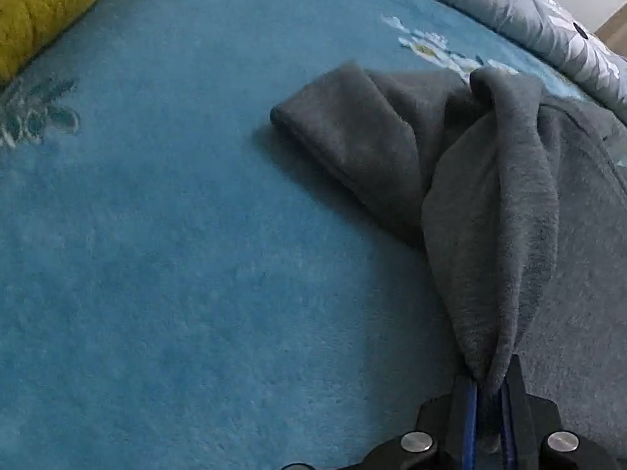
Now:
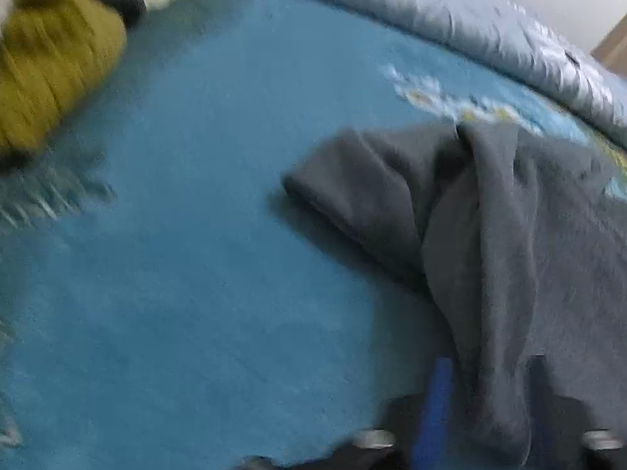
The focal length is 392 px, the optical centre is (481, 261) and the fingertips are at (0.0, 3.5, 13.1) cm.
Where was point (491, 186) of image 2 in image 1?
[514, 138]
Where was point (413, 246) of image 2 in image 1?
[413, 197]
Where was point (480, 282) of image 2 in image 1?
[496, 244]
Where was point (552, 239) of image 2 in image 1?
[576, 205]
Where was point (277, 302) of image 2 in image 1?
[252, 249]
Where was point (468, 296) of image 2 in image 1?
[478, 259]
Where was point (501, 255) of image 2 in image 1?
[523, 216]
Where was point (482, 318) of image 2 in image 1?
[497, 286]
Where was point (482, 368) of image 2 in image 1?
[496, 345]
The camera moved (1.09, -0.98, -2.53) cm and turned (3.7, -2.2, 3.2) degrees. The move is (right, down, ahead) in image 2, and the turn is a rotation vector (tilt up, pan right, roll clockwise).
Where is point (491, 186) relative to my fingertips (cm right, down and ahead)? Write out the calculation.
In image 1: (514, 138)
Lens distortion: too large to triangulate
Estimated depth ≈ 19.5 cm
Right of the camera = (x − centre x) × depth / focal length = (491 − 481) × 19.5 / 392 = 0.5 cm
Down from the camera = (y − centre y) × depth / focal length = (186 − 261) × 19.5 / 392 = -3.7 cm
Offset = (right, down, depth) − fingertips = (0.5, -3.7, 19.5) − (0.0, 3.5, 13.1) = (0.5, -7.2, 6.4) cm
Between the fingers? no
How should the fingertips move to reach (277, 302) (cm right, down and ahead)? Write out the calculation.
In image 1: (252, 249)
Lens distortion: too large to triangulate
Estimated depth ≈ 15.7 cm
Right of the camera ≈ -9.0 cm
Down from the camera ≈ 1.8 cm
Offset = (right, down, depth) − fingertips = (-9.0, 1.8, 15.7) − (0.0, 3.5, 13.1) = (-9.0, -1.7, 2.6) cm
Between the fingers? no
